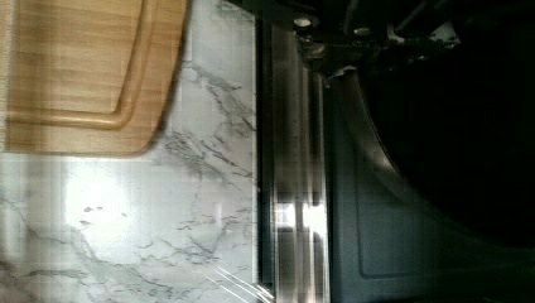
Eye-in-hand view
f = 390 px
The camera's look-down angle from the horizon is 73°.
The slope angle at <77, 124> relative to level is 8°.
